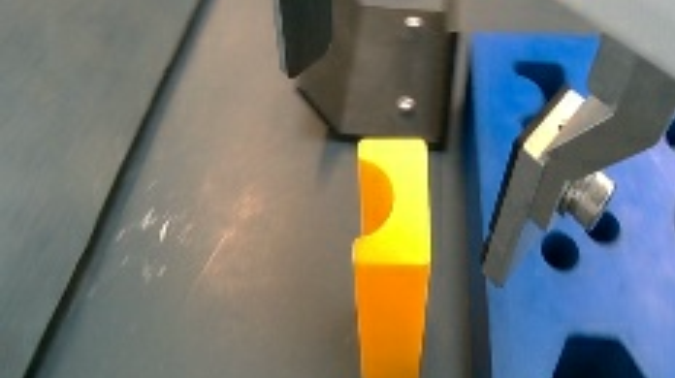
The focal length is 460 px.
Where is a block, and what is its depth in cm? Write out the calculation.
Pixel: (391, 254)
Edges: (356, 268), (429, 268)
Apparent size = 429 − 356 = 73 px
Physical size ≈ 2.7 cm
Depth = focal length × physical size ÷ apparent size = 460 × 2.7 ÷ 73 = 17.0 cm
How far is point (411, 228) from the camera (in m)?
0.17
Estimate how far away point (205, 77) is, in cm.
37.1
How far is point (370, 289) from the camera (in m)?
0.18
